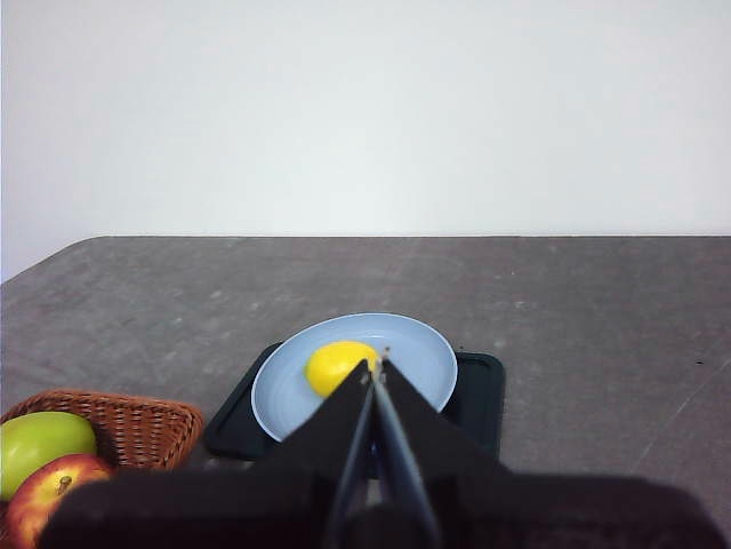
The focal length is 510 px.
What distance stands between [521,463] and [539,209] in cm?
43.6

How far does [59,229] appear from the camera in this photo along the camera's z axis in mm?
1044

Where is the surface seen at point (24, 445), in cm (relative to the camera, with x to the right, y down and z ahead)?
(-27.2, 13.4, 40.0)

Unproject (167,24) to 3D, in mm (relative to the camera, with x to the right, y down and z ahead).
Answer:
(-313, -375, 781)

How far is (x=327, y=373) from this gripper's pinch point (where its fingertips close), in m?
0.350

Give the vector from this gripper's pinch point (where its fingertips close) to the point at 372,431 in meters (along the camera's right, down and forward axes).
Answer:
(-0.001, 0.006, -0.007)

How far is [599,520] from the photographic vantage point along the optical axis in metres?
0.053

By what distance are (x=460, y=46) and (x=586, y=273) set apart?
1.110 ft

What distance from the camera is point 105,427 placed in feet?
1.511

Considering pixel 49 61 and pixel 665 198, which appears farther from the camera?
pixel 49 61

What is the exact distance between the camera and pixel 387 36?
70.0cm

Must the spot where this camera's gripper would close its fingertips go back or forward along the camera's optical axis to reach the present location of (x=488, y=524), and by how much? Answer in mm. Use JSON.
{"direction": "back", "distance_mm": 70}

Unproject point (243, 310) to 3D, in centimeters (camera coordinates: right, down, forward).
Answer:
(-17.5, 5.0, 68.8)

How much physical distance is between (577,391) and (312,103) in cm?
54.8

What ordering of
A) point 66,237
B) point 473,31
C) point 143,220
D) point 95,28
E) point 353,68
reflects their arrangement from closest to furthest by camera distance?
point 473,31, point 353,68, point 95,28, point 143,220, point 66,237

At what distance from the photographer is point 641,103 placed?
25.67 inches

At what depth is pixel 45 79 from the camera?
0.886m

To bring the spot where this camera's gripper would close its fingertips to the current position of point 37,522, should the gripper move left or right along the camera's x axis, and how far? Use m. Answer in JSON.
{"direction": "left", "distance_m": 0.227}

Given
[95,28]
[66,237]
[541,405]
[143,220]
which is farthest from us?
[66,237]

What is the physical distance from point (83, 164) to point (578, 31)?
848 mm

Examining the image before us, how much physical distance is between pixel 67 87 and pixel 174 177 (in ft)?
0.749

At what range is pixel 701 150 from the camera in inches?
25.95

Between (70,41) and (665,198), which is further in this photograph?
(70,41)

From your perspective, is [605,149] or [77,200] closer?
[605,149]

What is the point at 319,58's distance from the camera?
74.1 cm

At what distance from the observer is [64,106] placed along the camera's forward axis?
0.901 meters

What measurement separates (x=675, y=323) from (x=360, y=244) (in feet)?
1.482
